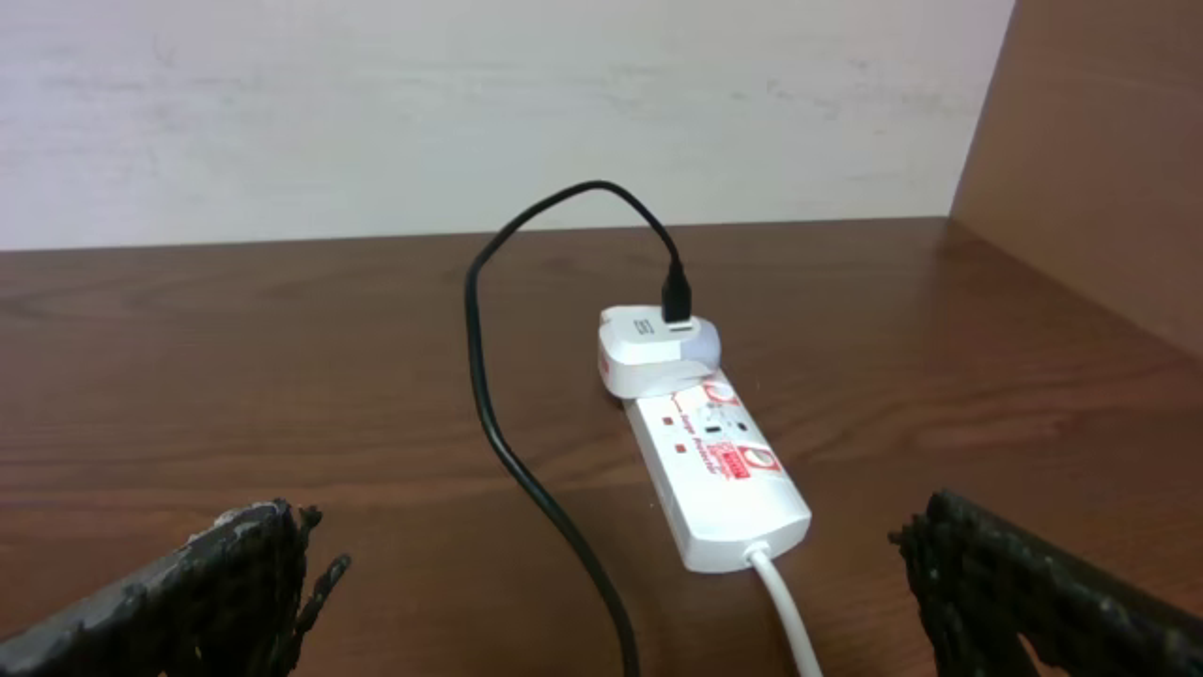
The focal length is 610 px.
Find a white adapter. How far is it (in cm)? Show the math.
Position in the image: (658, 356)
Edge pixels: (600, 353), (718, 353)
Span in pixels = 718 - 600 = 118 px
Actual span ~ 6.9 cm
Distance = focal length * actual span / span in pixels = 610 * 6.9 / 118 = 35.7 cm
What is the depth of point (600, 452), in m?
0.35
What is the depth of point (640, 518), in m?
0.31
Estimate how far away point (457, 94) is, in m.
0.55
